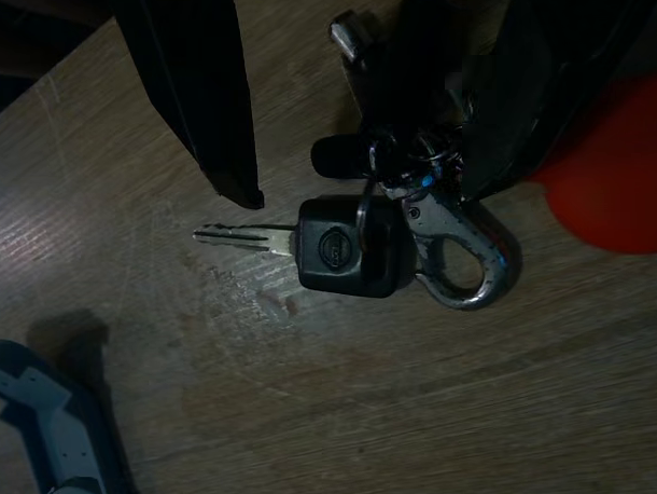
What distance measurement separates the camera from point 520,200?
0.379 ft

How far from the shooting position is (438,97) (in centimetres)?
12.2

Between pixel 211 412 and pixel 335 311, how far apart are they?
2.89 inches

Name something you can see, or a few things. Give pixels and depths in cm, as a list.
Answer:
- silver carabiner (466, 261): 12.5 cm

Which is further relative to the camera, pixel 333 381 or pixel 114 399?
pixel 114 399

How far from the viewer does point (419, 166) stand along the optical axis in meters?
0.116

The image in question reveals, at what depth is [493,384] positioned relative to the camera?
12.8 centimetres

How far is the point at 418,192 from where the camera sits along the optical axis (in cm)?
11.6

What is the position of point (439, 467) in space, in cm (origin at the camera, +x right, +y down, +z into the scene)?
(3.7, 7.3, 13.9)

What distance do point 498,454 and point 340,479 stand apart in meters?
0.057

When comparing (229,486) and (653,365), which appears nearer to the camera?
(653,365)

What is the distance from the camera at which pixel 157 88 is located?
70 mm

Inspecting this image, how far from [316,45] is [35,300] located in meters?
0.178

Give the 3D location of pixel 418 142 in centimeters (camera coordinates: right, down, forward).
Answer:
(2.4, -2.8, 11.6)

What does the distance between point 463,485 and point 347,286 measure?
0.257 feet

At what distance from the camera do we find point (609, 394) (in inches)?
4.61

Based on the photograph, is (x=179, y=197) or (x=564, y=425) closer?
(x=564, y=425)

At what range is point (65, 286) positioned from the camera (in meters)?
0.193
